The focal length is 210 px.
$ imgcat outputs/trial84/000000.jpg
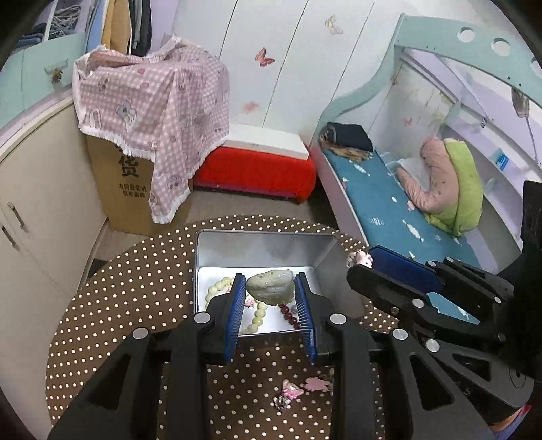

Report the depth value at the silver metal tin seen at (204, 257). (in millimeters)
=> 207 millimetres
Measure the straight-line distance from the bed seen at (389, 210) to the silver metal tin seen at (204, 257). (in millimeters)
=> 1072 millimetres
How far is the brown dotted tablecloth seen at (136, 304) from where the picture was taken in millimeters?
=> 173 millimetres
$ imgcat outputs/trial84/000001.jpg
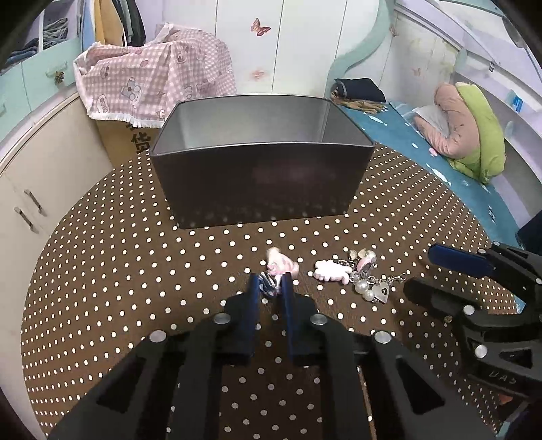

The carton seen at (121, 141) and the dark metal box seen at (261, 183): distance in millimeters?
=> 934 millimetres
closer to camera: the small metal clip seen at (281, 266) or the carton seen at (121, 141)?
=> The small metal clip
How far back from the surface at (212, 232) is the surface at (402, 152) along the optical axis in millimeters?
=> 691 millimetres
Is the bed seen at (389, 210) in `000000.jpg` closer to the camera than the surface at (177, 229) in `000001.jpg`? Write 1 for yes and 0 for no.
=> 0
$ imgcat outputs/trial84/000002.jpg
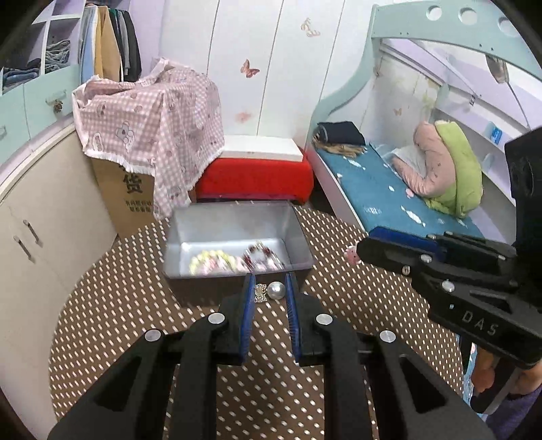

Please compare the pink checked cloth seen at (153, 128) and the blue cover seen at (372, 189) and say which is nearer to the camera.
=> The pink checked cloth
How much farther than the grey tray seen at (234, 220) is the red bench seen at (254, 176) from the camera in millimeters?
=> 1041 millimetres
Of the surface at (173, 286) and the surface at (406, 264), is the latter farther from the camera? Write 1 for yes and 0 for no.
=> 0
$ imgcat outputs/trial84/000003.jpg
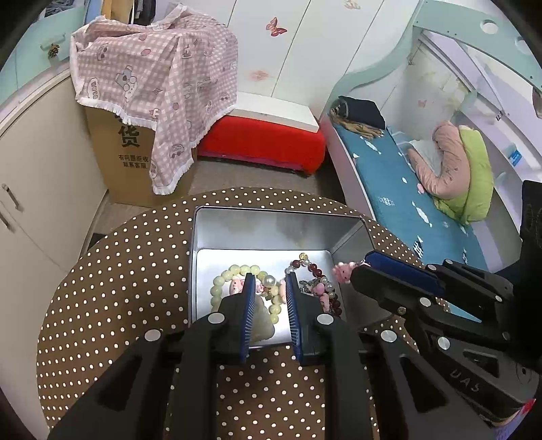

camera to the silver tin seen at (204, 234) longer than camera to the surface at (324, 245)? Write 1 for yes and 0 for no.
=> 0
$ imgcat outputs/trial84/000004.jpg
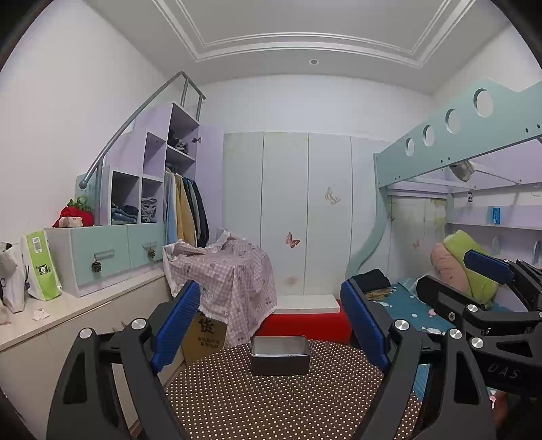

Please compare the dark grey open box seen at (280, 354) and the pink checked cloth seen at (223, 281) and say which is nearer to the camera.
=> The dark grey open box
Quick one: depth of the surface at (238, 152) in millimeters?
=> 1834 millimetres
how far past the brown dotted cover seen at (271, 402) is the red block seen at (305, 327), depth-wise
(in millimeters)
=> 1148 millimetres
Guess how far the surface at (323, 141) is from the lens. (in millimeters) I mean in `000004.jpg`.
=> 1769 millimetres
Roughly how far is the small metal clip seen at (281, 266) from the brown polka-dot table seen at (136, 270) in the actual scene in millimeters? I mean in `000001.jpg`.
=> 106 millimetres
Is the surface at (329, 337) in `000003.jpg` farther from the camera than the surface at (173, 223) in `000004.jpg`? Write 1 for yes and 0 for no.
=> 0
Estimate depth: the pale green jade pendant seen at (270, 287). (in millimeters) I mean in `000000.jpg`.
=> 125 millimetres
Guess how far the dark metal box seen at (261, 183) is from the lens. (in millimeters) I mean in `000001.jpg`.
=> 130 millimetres
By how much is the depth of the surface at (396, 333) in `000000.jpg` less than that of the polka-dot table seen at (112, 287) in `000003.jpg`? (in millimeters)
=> 81 millimetres
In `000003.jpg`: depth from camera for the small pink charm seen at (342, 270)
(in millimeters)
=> 130 millimetres
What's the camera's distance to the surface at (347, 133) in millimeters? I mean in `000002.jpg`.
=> 1250 millimetres
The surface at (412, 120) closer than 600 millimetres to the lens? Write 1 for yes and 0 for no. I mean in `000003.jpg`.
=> 0
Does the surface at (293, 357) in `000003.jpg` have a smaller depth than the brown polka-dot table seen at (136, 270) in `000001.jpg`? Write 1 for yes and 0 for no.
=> 0
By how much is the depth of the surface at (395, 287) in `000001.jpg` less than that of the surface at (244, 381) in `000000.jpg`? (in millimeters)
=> 24 millimetres
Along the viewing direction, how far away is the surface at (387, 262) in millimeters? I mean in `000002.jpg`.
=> 111 millimetres
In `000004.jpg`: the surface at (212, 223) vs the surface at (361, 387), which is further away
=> The surface at (212, 223)
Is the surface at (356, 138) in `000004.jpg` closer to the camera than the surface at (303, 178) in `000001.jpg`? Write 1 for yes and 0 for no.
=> 0
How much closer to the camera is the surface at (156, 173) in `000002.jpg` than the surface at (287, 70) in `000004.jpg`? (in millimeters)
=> 1066 millimetres
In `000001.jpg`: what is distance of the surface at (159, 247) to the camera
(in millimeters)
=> 141 millimetres
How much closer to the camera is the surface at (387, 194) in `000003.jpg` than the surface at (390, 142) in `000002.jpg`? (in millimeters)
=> 673 millimetres
